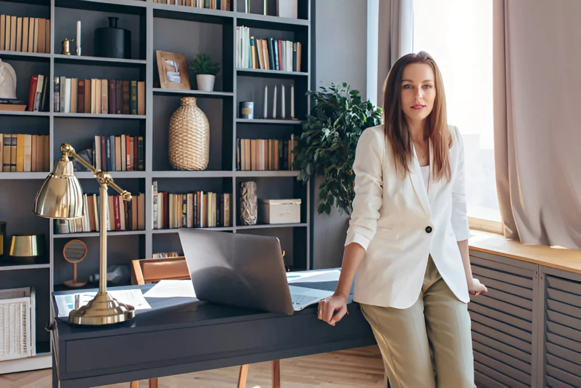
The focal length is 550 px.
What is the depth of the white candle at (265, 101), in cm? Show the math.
Opposite edges: (266, 85), (265, 118)
True size ≈ 24.9 cm
Size in pixels = sqrt((266 - 265)^2 + (118 - 85)^2) = 33 px
Distance from the camera = focal length * true size / size in pixels = 550 * 24.9 / 33 = 415.0 cm
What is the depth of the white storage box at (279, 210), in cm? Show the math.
Opposite edges: (259, 211), (300, 210)
True size ≈ 30.1 cm
Size in pixels = sqrt((300 - 259)^2 + (211 - 210)^2) = 41 px
Distance from the camera = focal length * true size / size in pixels = 550 * 30.1 / 41 = 403.8 cm
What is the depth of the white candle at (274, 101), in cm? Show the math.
Opposite edges: (275, 85), (274, 118)
True size ≈ 24.4 cm
Size in pixels = sqrt((275 - 274)^2 + (118 - 85)^2) = 33 px
Distance from the camera = focal length * true size / size in pixels = 550 * 24.4 / 33 = 406.7 cm
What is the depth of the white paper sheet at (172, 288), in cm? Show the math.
Opposite edges: (143, 294), (195, 294)
True size ≈ 17.7 cm
Size in pixels = 195 - 143 = 52 px
Distance from the camera = focal length * true size / size in pixels = 550 * 17.7 / 52 = 187.2 cm
